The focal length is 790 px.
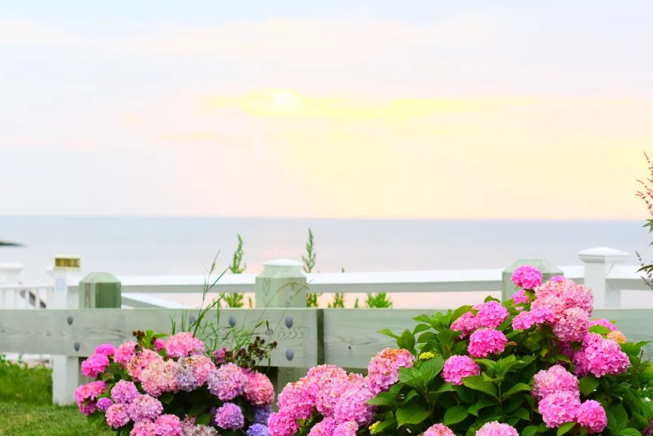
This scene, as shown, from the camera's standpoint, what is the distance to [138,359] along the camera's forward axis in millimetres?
4406

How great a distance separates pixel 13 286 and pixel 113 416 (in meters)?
6.75

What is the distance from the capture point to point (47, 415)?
5979 mm

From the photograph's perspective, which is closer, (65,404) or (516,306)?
(516,306)

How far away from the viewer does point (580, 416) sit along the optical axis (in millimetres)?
2749

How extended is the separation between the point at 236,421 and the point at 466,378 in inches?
71.5

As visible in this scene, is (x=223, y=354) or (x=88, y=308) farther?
(x=88, y=308)

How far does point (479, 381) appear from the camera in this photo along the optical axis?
2.85 m

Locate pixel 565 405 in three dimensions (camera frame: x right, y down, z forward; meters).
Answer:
(0.83, 0.65, 2.75)

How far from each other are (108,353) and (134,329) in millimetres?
636

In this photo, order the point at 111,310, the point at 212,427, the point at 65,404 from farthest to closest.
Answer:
the point at 65,404, the point at 111,310, the point at 212,427

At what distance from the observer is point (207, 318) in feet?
16.5

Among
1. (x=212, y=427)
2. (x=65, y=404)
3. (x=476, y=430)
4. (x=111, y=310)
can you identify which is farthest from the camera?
(x=65, y=404)

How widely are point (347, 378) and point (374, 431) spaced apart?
15.4 inches

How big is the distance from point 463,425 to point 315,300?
4.97 meters

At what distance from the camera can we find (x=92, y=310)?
18.4 ft

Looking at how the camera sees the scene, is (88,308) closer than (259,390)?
No

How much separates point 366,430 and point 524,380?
0.65 m

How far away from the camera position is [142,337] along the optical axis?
15.5 feet

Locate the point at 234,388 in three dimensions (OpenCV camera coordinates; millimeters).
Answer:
(-499, 925, 4252)

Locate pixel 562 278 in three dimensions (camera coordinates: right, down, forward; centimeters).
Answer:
(95, 24, 319)

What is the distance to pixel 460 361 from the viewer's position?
2.89 m

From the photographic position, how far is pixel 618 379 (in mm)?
3111
